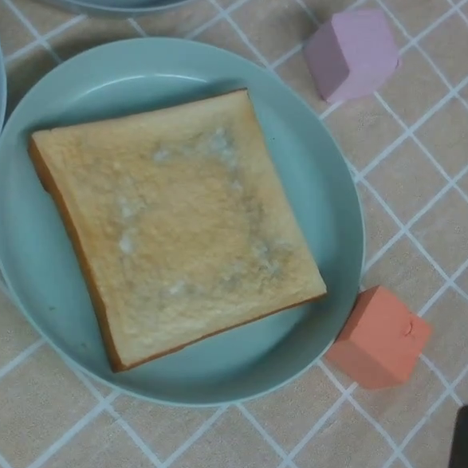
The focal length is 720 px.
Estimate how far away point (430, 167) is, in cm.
42.4
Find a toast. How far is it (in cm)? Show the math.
Position in the image: (159, 178)
Edges: (136, 115), (220, 332)
Span in the image = sqrt((220 - 136)^2 + (332 - 115)^2) = 233 px
Real span: about 11.3 cm
Depth = focal length * real span / span in the image = 720 * 11.3 / 233 = 34.9 cm
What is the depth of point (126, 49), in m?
0.360
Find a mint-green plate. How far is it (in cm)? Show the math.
Position in the image: (141, 74)
Edges: (42, 78), (310, 364)
Span in the image = sqrt((310 - 42)^2 + (364 - 78)^2) = 392 px
Real span: about 18.5 cm
Depth = focal length * real span / span in the image = 720 * 18.5 / 392 = 34.0 cm
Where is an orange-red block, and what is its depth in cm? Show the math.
Position in the image: (375, 351)
Edges: (357, 383), (403, 302)
Span in the image = sqrt((403 - 357)^2 + (383 - 302)^2) = 93 px
Real span: about 4.7 cm
Depth = focal length * real span / span in the image = 720 * 4.7 / 93 = 36.4 cm
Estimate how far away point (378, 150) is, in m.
0.415
